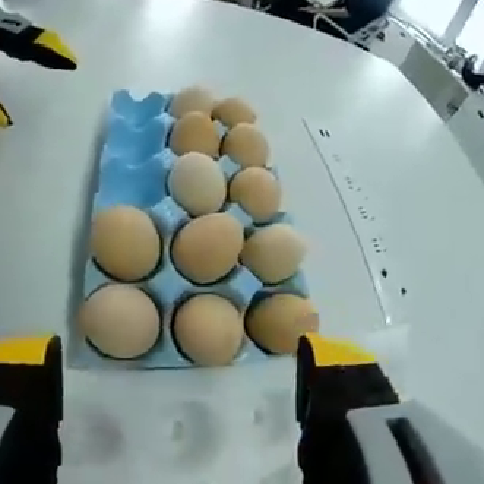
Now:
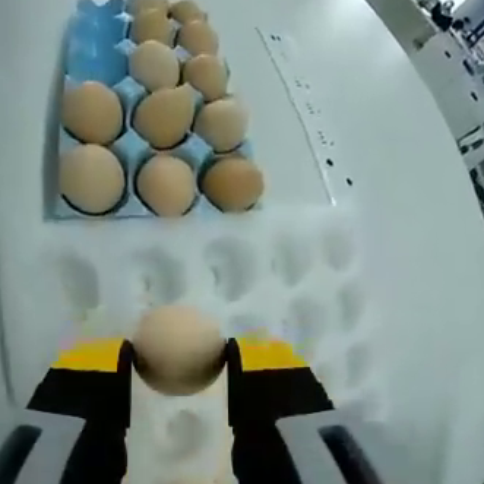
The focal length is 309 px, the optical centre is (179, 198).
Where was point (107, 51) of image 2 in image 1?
[144, 162]
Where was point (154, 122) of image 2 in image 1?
[196, 254]
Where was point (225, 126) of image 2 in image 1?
[278, 256]
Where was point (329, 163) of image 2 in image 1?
[384, 273]
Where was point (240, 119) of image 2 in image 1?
[294, 247]
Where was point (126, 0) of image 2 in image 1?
[166, 97]
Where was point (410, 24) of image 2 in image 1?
[441, 86]
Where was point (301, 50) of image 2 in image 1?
[350, 143]
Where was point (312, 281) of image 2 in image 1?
hidden
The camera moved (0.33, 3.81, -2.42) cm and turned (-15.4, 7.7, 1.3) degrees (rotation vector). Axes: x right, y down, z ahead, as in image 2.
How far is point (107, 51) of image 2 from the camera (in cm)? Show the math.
In image 1: (144, 162)
Lens distortion: too large to triangulate
Depth ≈ 23.8 cm
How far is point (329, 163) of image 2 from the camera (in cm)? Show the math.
In image 1: (384, 273)
Lens distortion: too large to triangulate
Depth ≈ 31.8 cm
